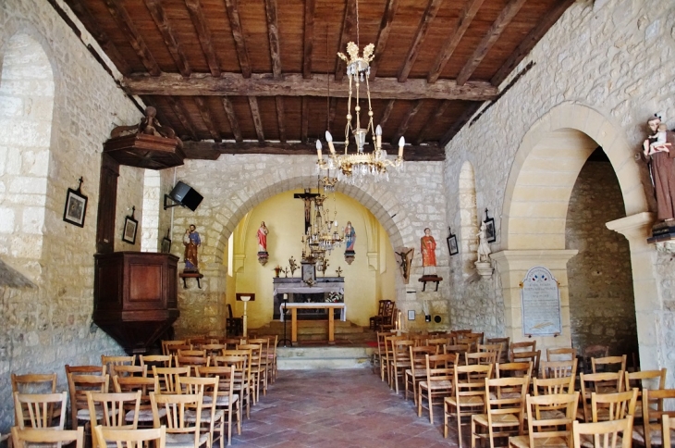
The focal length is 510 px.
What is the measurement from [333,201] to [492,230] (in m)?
8.43

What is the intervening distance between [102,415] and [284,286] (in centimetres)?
1045

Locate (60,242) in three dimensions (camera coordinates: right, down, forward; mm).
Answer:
(-3012, 206, 5504)

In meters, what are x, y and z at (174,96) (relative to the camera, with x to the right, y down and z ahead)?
(-2.56, -1.99, 7.94)

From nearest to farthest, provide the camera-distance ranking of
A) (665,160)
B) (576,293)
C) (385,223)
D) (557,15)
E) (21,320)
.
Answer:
1. (665,160)
2. (21,320)
3. (557,15)
4. (576,293)
5. (385,223)

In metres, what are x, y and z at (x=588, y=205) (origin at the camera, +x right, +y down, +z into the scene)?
(4.57, -0.34, 9.21)

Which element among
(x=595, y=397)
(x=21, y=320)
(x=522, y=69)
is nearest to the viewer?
(x=595, y=397)

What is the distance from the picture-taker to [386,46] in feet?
21.4

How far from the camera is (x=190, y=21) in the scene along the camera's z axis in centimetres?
589

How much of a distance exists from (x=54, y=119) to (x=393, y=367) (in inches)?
208

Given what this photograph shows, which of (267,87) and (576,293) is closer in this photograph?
(267,87)

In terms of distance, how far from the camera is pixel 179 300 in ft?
32.0

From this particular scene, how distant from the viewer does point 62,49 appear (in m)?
5.56

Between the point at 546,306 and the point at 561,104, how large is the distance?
2.93m

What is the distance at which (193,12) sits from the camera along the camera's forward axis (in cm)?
552

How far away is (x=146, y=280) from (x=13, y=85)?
8.58ft

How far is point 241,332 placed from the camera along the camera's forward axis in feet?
42.0

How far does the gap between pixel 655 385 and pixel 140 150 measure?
6.27 metres

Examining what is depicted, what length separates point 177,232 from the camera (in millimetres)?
9930

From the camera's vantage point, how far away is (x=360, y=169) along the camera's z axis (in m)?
5.34

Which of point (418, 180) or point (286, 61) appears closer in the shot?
point (286, 61)

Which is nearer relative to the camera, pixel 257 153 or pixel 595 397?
pixel 595 397

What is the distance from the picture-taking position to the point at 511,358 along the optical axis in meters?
5.65
